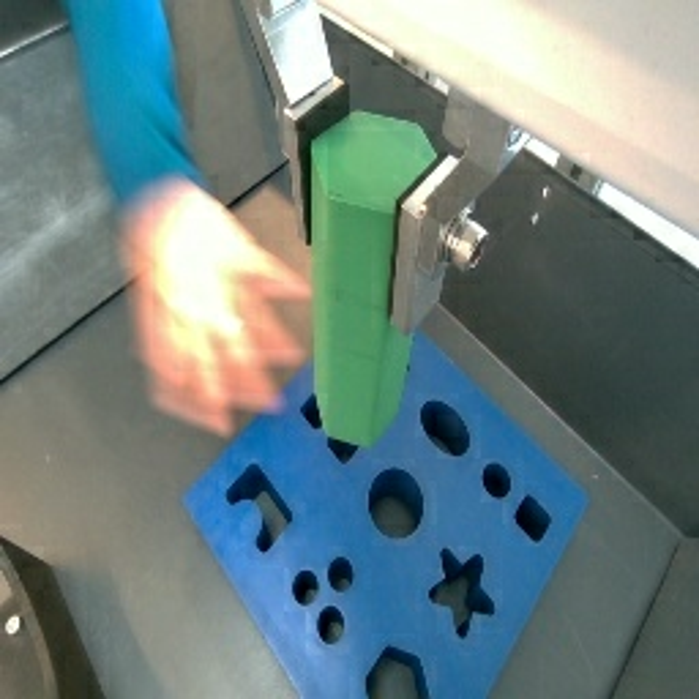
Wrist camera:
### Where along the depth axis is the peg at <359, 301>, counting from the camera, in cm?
It's about 13.8 centimeters away.

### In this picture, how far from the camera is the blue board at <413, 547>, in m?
Approximately 0.317 meters.

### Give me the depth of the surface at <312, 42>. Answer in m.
0.129 meters.

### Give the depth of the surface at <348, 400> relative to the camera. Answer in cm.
About 16.6 centimeters from the camera.

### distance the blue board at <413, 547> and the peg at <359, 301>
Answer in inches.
Looks like 8.7 inches.

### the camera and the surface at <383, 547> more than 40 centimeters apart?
No

